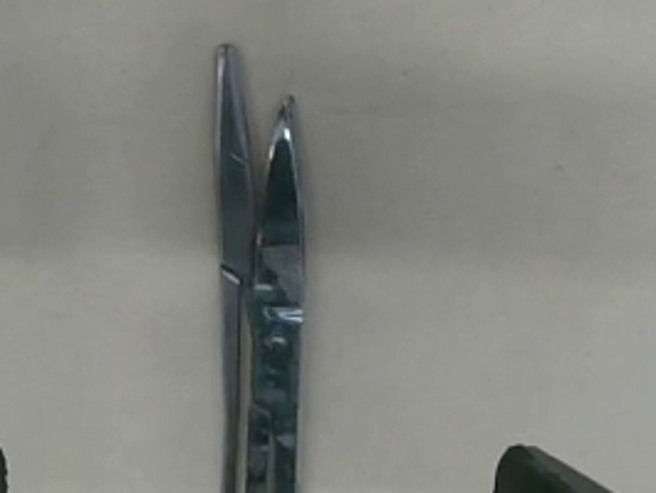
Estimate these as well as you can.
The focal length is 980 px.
* **distance from camera to the spot at pixel [605, 360]:** 21 cm
* **the spot at pixel [325, 325] observed depth:** 20 cm
* **the spot at pixel [412, 33] observed depth:** 17 cm
* **farther from camera (the spot at pixel [172, 85] vs the spot at pixel [92, 437]):** the spot at pixel [92, 437]
* **camera-to-spot at pixel [553, 308] distance:** 20 cm
* **camera depth of the spot at pixel [446, 182]:** 19 cm
